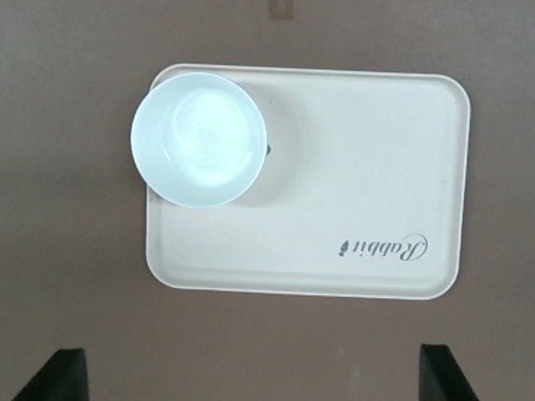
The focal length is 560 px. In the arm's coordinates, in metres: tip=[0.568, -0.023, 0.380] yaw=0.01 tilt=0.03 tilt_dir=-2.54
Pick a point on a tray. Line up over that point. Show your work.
Tray: at (374, 168)
Going straight down, the gripper lands at: (292, 166)
Gap right in the image ≈ 0.080 m
Gap up in the image ≈ -0.004 m
Image right, in the arm's axes = (cos(yaw), sin(yaw)) = (cos(0.01), sin(0.01)) = (1.000, 0.010)
Image up, in the arm's axes = (-sin(yaw), cos(yaw)) = (-0.010, 1.000)
Move = gap right × image right + gap up × image up = 0.080 × (1.000, 0.010) + (-0.004) × (-0.010, 1.000) = (0.080, -0.003) m
Goal = tip + move = (0.568, -0.023) + (0.080, -0.003) = (0.648, -0.026) m
Distance to move = √(0.080² + (-0.003)²) = 0.080 m
Lined up already (within 0.02 m)? 0.080 ≥ 0.02, so no
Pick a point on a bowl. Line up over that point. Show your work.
Bowl: at (199, 139)
Going straight down, the gripper lands at: (292, 166)
Gap right in the image ≈ -0.087 m
Gap up in the image ≈ 0.030 m
Image right, in the arm's axes = (cos(yaw), sin(yaw)) = (cos(0.01), sin(0.01)) = (1.000, 0.010)
Image up, in the arm's axes = (-sin(yaw), cos(yaw)) = (-0.010, 1.000)
Move = gap right × image right + gap up × image up = -0.087 × (1.000, 0.010) + 0.030 × (-0.010, 1.000) = (-0.087, 0.029) m
Goal = tip + move = (0.568, -0.023) + (-0.087, 0.029) = (0.481, 0.006) m
Distance to move = √((-0.087)² + 0.029²) = 0.092 m
Lined up already (within 0.02 m)? 0.092 ≥ 0.02, so no
